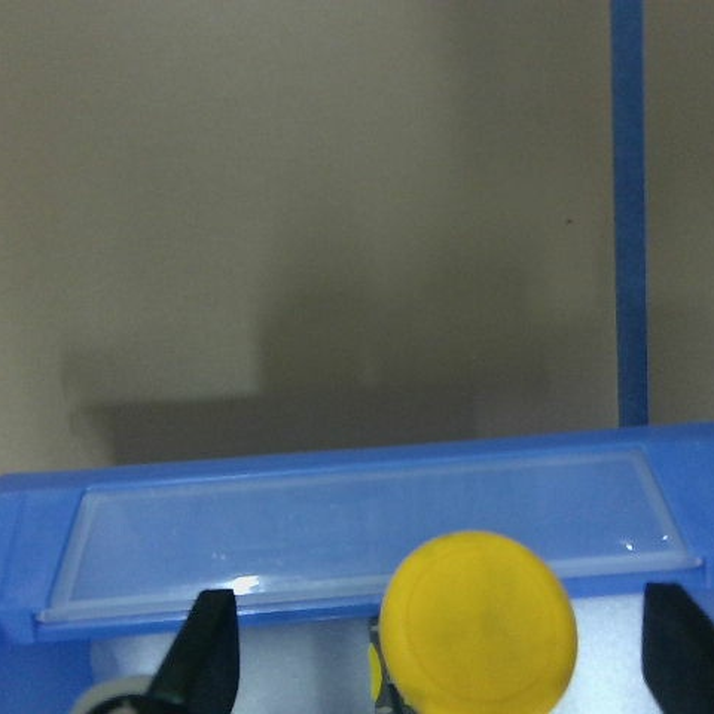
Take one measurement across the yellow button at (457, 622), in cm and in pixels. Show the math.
Real size ≈ 3.8 cm
Edges: (380, 622), (574, 622)
Size in pixels = 574 − 380 = 194 px
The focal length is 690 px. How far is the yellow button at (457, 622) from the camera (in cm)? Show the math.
Depth = focal length × real size / size in pixels = 690 × 3.8 / 194 = 13.5 cm
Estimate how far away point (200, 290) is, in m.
0.22
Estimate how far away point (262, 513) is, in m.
0.17
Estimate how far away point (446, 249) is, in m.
0.22
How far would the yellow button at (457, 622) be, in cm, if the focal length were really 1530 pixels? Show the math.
Depth = focal length × real size / size in pixels = 1530 × 3.8 / 194 = 30.0 cm
